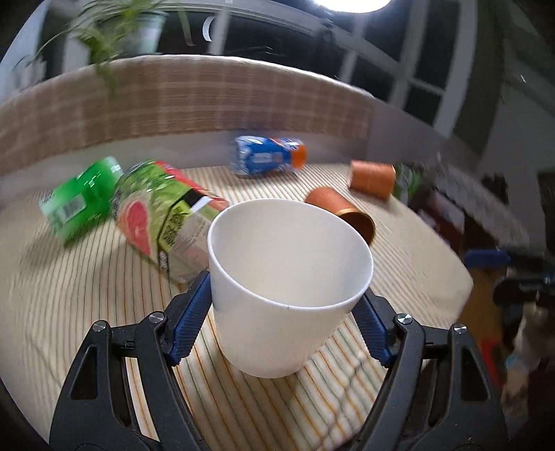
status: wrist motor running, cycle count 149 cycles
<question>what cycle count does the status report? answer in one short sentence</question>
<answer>the cycle count is 149 cycles.</answer>
<question>Say which is more distant from the camera: the white cup at pixel 288,291 or pixel 118,148. Reply in plain English.</question>
<answer>Pixel 118,148 is the more distant one.</answer>
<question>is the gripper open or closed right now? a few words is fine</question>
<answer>closed around something white</answer>
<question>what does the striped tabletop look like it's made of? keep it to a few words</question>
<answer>light striped wood</answer>
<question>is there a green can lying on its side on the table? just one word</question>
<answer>yes</answer>
